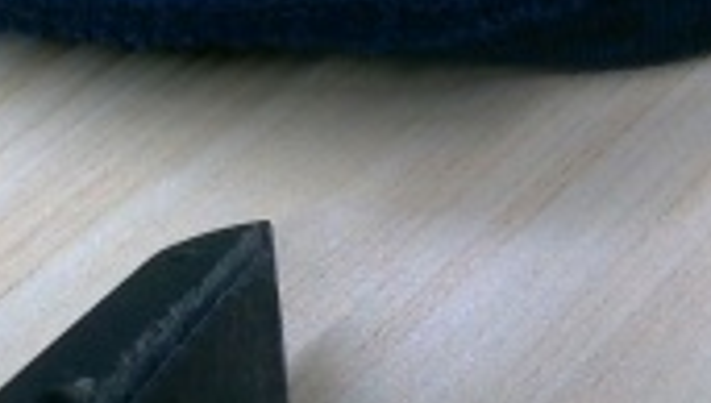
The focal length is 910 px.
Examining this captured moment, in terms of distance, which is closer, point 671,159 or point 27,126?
point 671,159

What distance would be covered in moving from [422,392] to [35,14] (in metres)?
0.073

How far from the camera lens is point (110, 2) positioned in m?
0.127

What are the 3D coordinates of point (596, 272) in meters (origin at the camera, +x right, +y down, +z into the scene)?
(0.030, 0.009, 0.108)

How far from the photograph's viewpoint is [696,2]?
115 millimetres

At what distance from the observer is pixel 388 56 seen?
13.0cm

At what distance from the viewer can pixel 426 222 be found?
0.379 ft

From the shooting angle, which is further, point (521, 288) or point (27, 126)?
point (27, 126)

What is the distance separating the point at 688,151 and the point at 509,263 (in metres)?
0.028

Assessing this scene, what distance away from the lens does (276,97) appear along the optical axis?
12.9 cm

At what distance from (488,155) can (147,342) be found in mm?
60

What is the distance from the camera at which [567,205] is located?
113 millimetres

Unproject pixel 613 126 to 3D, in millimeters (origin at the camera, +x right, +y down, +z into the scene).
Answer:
(34, -10, 117)

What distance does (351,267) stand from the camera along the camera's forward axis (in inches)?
4.51

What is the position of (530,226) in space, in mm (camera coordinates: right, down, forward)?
(22, 3, 112)

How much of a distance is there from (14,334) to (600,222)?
7.2 cm

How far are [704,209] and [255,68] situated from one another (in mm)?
65

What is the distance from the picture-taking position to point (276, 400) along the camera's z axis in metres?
0.096

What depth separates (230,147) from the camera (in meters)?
0.127
